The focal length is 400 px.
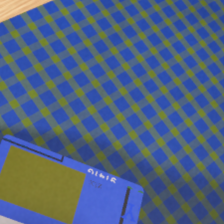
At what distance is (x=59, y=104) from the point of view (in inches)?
9.20

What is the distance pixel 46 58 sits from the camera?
24.3cm

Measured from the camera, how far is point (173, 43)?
285 mm

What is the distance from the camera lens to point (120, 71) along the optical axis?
26.0 centimetres

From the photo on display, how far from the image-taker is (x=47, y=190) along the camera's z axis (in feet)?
0.69

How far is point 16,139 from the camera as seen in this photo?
215 millimetres

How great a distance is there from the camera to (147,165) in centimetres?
24.0

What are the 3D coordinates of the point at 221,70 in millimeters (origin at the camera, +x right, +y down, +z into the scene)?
(75, -29, 292)

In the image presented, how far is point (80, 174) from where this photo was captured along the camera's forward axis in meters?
0.22

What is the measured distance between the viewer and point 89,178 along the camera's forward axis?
222mm
